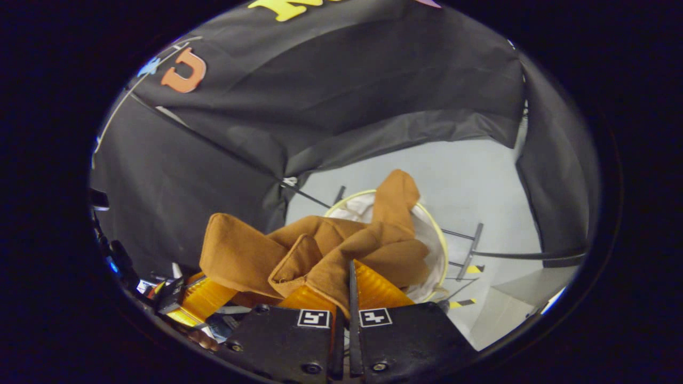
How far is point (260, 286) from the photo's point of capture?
11.9 centimetres

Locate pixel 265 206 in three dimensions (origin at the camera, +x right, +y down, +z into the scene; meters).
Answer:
(-0.499, 0.076, 1.032)

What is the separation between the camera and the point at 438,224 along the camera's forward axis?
0.699 meters

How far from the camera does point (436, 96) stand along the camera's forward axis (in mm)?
629

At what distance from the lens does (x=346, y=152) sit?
97.1cm

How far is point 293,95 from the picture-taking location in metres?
0.565

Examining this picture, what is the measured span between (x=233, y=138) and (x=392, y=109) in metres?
0.819

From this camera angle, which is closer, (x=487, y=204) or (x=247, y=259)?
(x=247, y=259)

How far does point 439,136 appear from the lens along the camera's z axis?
0.815 meters

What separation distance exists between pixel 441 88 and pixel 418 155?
0.450 meters

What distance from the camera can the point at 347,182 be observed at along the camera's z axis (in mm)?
1023

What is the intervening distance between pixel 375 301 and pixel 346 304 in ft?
0.056

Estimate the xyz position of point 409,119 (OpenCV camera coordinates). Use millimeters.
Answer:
(369, -485, 809)

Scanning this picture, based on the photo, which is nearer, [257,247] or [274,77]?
[257,247]

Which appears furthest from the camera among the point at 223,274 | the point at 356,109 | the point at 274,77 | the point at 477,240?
the point at 356,109

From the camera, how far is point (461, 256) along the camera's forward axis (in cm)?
59.0

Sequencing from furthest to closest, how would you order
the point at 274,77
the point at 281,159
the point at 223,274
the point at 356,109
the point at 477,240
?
the point at 281,159
the point at 356,109
the point at 477,240
the point at 274,77
the point at 223,274

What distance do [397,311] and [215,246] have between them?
0.146m

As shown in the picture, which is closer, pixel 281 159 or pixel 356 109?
pixel 356 109

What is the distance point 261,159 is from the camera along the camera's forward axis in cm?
86.5

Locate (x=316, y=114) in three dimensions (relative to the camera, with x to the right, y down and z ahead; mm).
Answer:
(-124, -429, 707)

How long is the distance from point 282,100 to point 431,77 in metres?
0.670

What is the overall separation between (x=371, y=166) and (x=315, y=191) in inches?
16.27
